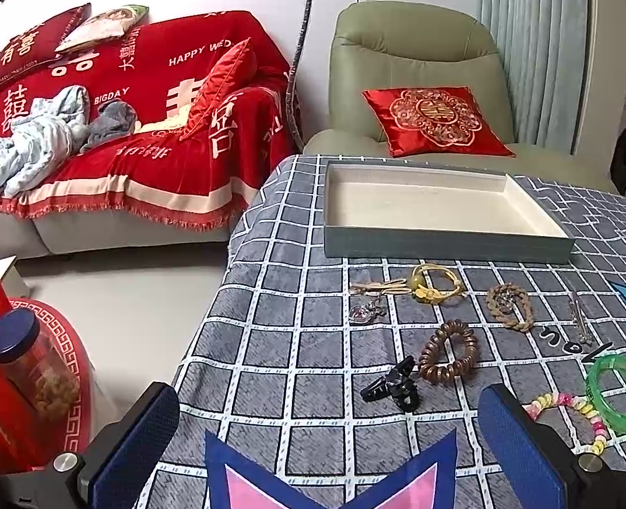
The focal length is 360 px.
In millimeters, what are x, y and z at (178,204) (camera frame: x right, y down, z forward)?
(-414, -157, 1053)

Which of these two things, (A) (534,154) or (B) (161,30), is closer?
(A) (534,154)

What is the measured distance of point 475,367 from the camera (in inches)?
9.29

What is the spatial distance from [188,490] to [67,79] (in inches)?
75.86

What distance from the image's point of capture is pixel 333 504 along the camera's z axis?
0.524 ft

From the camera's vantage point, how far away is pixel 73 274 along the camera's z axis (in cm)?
128.5

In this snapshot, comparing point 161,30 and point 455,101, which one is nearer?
point 455,101

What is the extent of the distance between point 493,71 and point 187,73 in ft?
4.358

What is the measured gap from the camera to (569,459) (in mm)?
58

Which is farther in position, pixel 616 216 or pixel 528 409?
pixel 616 216

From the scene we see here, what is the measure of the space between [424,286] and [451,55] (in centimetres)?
135.7

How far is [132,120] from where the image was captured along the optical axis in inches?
53.70

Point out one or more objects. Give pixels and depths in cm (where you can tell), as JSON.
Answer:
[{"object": "green bangle", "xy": [619, 394]}, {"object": "brown bead bracelet", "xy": [447, 351]}, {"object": "pastel bead bracelet", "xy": [571, 411]}, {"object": "red-covered sofa", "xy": [108, 140], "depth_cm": 122.2}, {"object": "black hair clip", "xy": [393, 384], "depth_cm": 21.1}, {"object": "yellow cord bracelet", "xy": [432, 283]}]

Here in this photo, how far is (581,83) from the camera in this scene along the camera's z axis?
3.291 ft

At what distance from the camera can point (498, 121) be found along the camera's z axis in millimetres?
1284

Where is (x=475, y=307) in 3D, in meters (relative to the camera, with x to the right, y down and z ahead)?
(0.144, 0.045, 0.292)

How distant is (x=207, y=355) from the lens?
248 mm

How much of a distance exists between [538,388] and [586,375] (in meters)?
0.053
